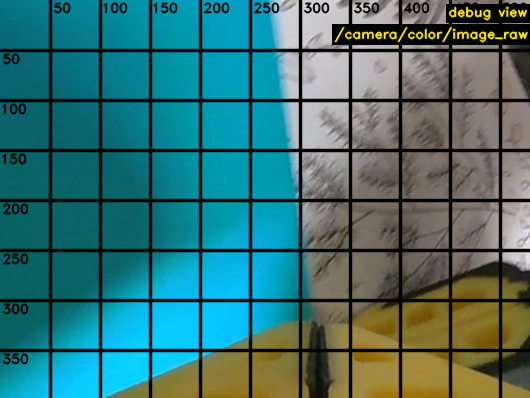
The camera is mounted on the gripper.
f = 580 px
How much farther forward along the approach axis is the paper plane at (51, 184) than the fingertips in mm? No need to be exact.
13
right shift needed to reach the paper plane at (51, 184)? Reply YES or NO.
NO
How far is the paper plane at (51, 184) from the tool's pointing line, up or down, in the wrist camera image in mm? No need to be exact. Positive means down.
-23
